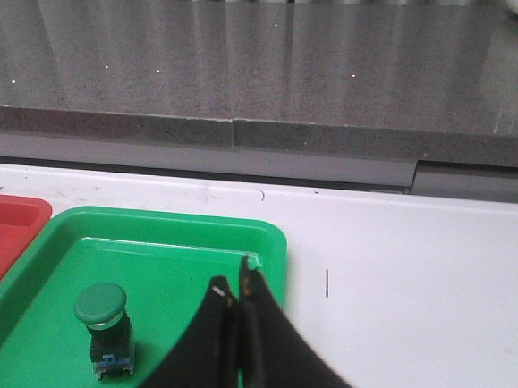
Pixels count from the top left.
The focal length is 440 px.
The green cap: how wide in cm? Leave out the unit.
3.6
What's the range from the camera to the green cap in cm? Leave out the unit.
32.3
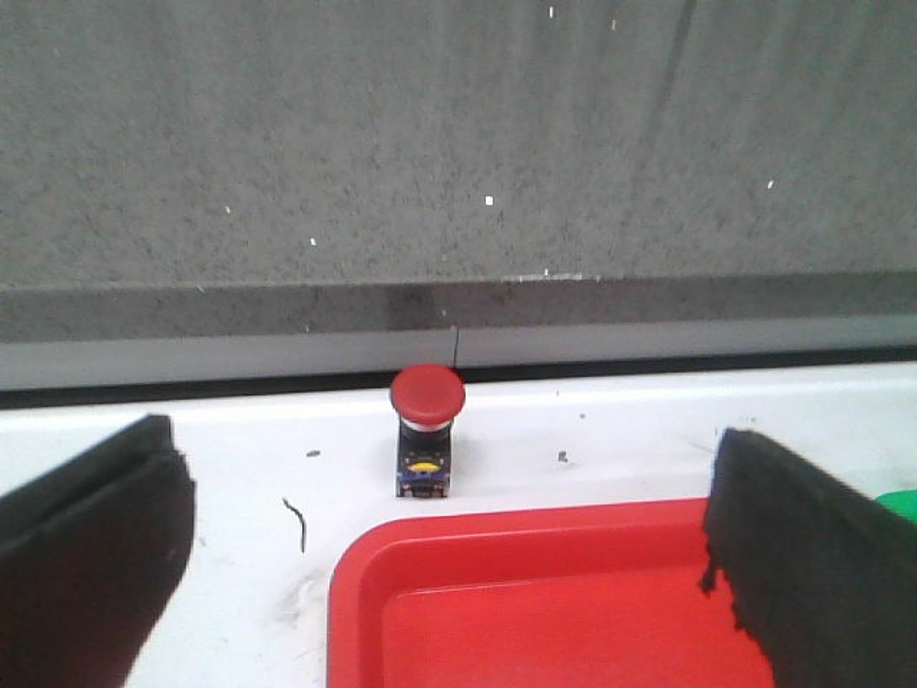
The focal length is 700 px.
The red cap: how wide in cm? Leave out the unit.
3.7
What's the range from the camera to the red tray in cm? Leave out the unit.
35.7
